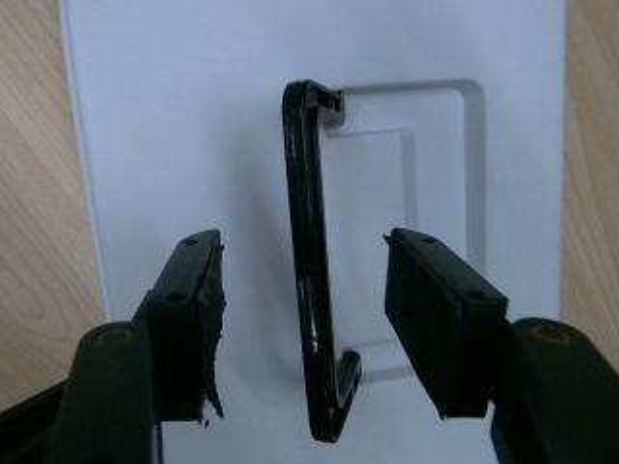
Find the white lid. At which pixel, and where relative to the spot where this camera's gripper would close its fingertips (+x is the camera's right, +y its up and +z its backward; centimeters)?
(180,145), offset (-4.5, 3.8, -3.8)

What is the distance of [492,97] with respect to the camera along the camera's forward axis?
165 mm

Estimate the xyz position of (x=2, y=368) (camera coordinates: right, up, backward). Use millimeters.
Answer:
(-127, -57, -162)

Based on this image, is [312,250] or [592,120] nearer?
[312,250]

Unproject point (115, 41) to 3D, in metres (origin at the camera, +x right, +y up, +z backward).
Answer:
(-0.068, 0.067, -0.141)

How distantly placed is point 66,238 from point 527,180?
18.4 cm

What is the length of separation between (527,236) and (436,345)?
11.9 cm

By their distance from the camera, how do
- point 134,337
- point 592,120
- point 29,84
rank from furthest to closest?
1. point 592,120
2. point 29,84
3. point 134,337

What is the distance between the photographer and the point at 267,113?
0.504 feet

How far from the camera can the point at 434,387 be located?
0.263ft

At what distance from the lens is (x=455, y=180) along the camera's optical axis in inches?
6.74

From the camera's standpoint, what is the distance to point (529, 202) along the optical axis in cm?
17.5

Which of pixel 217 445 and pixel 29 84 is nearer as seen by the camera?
pixel 29 84

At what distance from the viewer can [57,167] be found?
0.506 ft

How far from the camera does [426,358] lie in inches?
3.29

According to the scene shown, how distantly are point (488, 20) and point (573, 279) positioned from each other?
12.6 cm

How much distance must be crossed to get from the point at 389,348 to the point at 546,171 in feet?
0.308

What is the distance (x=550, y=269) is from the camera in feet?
0.600
